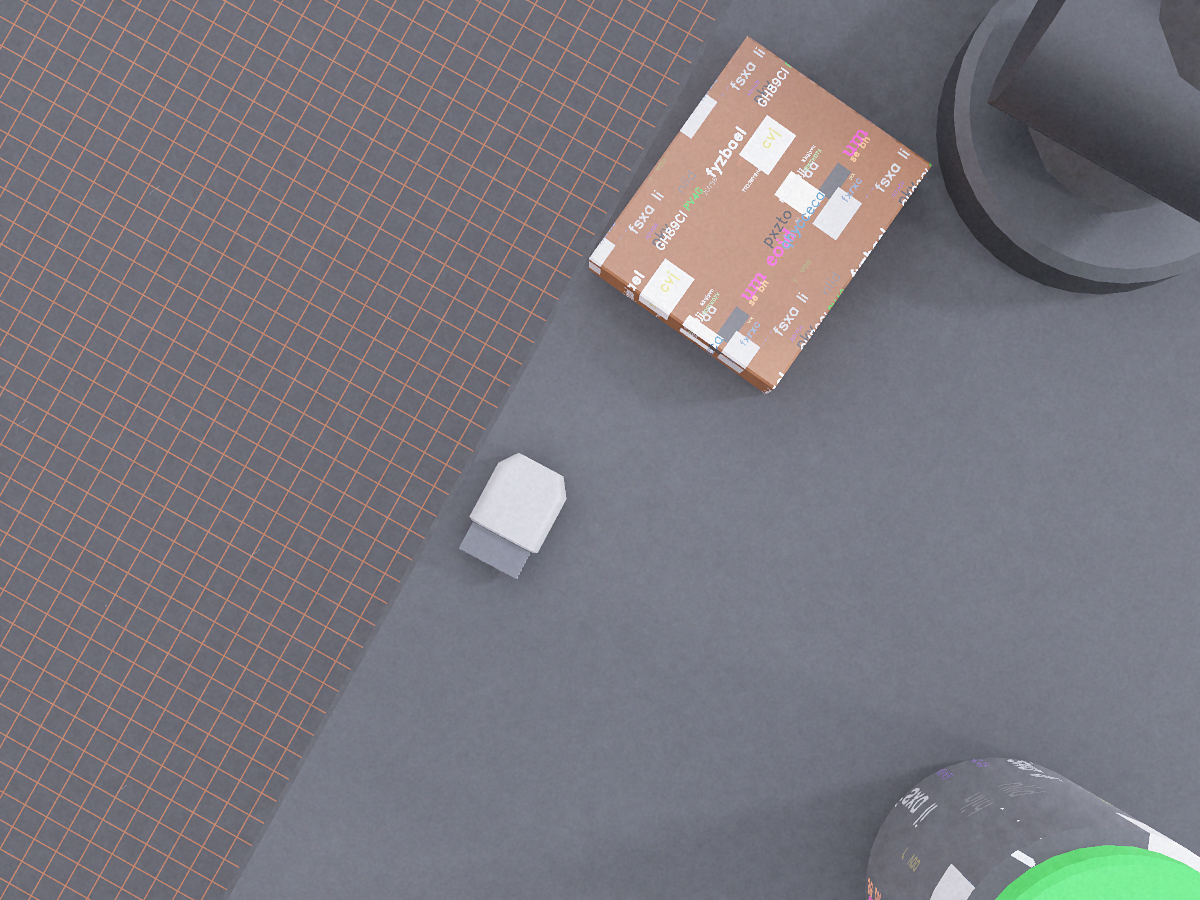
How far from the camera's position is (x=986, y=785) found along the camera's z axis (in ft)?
1.628

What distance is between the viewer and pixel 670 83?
1327 mm

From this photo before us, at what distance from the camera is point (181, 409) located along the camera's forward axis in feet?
4.324

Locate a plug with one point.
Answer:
(514, 514)

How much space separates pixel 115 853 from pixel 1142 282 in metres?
1.033

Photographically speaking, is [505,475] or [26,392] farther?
[26,392]

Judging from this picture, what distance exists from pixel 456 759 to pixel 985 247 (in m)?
0.243

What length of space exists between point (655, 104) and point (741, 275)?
834 mm

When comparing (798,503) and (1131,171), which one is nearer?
(1131,171)

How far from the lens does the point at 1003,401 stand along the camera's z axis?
21.56 inches

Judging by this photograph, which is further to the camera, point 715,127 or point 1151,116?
point 715,127

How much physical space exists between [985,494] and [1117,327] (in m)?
0.071

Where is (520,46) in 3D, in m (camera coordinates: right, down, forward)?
(-0.064, -0.325, 1.328)

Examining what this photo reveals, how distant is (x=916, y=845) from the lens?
489 mm

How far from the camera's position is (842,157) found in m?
0.524

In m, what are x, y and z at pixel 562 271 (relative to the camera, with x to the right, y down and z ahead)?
(-0.030, -0.143, 1.322)

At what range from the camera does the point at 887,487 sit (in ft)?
1.793

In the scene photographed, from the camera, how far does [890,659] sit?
1.787 feet
